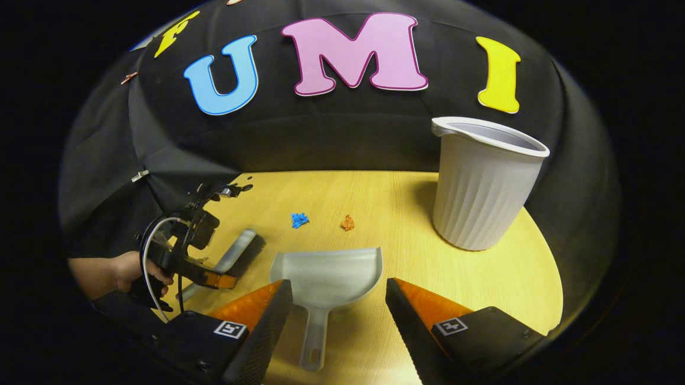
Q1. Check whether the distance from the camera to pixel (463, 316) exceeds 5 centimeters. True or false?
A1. true

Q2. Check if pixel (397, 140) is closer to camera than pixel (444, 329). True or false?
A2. false

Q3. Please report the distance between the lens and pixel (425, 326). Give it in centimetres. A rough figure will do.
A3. around 7 centimeters

